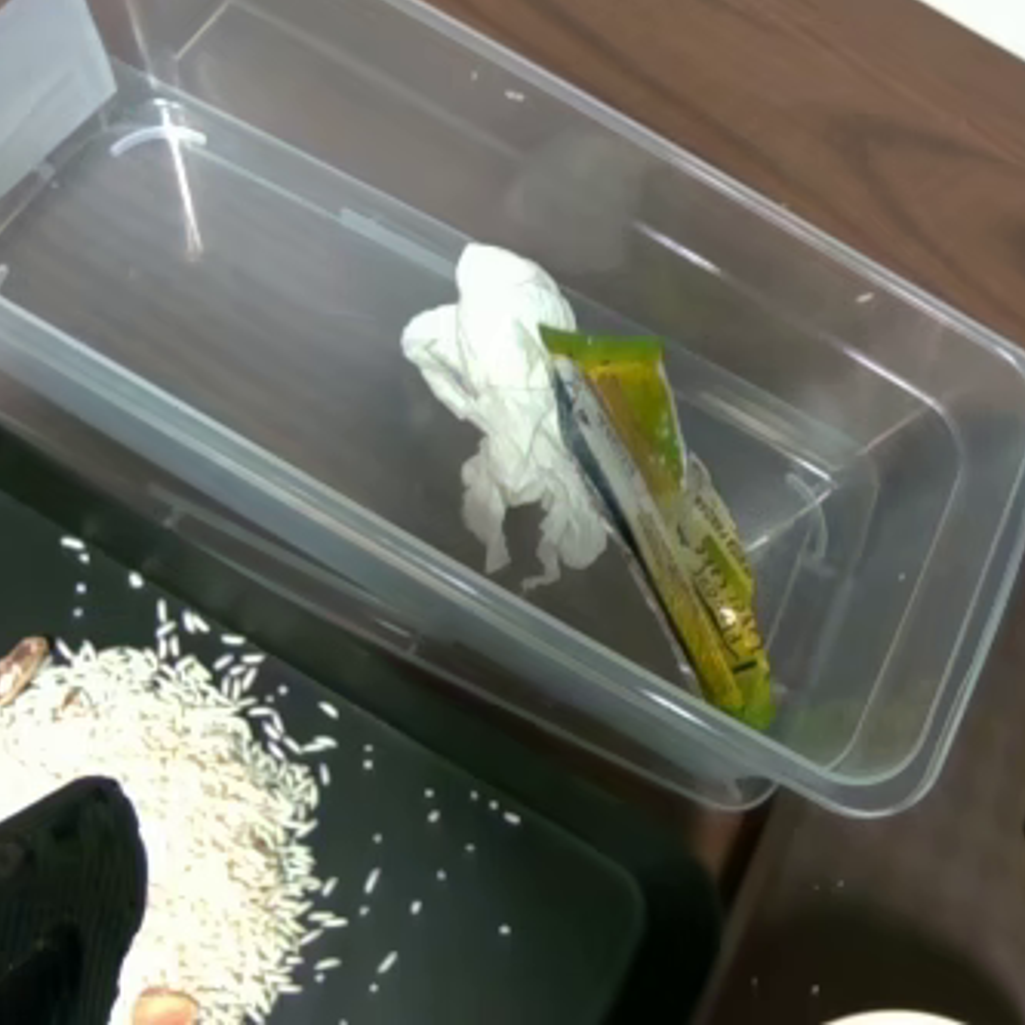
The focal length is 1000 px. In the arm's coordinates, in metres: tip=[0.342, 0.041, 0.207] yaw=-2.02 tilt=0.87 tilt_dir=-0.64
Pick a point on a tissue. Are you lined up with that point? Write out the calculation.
Tissue: at (506, 423)
Where the gripper would land if it went straight down: (403, 863)
Offset right in the picture ≈ 0.018 m
Offset up in the picture ≈ 0.124 m
Picture right, in the arm's axes = (cos(yaw), sin(yaw)) = (cos(-2.02), sin(-2.02)) = (-0.434, -0.901)
Picture up, in the arm's axes = (-sin(yaw), cos(yaw)) = (0.901, -0.434)
Move = offset right × picture right + offset up × picture up = 0.018 × (-0.434, -0.901) + 0.124 × (0.901, -0.434) = (0.104, -0.070) m
Target = tip + move = (0.342, 0.041) + (0.104, -0.070) = (0.446, -0.029) m
Distance to move = √(0.104² + (-0.070)²) = 0.125 m
Lined up (within 0.02 m)? 0.125 ≥ 0.02, so no
